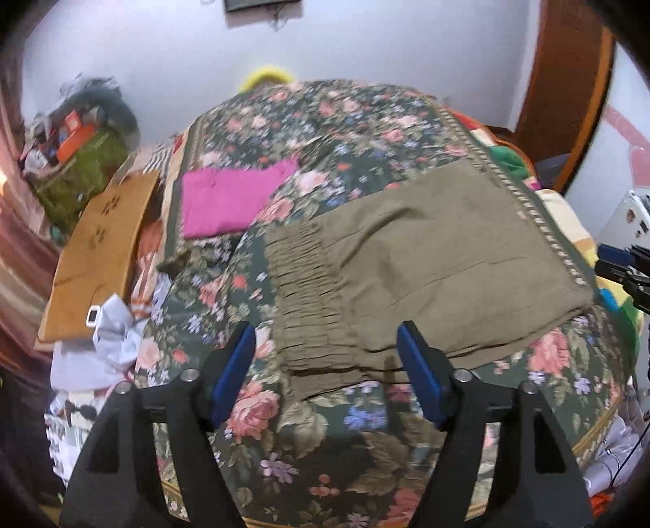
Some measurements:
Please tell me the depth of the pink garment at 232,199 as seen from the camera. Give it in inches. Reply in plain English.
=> I'd say 17.2 inches.
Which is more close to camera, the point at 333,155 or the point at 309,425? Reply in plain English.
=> The point at 309,425 is closer.
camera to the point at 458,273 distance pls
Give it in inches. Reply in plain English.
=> It's roughly 7.7 inches from the lens.
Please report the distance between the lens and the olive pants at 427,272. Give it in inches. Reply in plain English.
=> Roughly 8.0 inches from the viewpoint.
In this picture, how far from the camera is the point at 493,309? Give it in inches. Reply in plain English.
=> Around 6.4 inches.
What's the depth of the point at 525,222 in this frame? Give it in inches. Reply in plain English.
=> That's 12.3 inches.
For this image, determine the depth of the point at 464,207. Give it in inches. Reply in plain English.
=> I'd estimate 13.0 inches.
